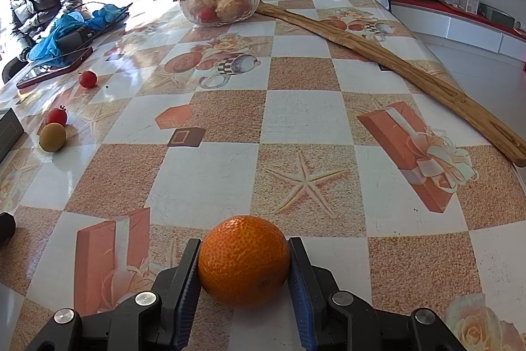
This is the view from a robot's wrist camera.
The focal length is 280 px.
Operator: Which way, right or left in the image, would the orange at (x=245, y=252) be shoved if the dark phone were pushed straight into it?
Robot: right
Operator: A time-of-flight sensor at the camera times light round trips. Which gives the shorter round trip: the orange at (x=245, y=252) or the dark phone?
Robot: the orange
Operator: Moving straight at a fixed speed, which of the orange at (x=245, y=252) or the dark phone would take the camera fewer seconds to touch?
Robot: the orange
Operator: Scanning the photo from the right edge inward, does the orange at (x=245, y=252) show up later than the dark phone?
Robot: no
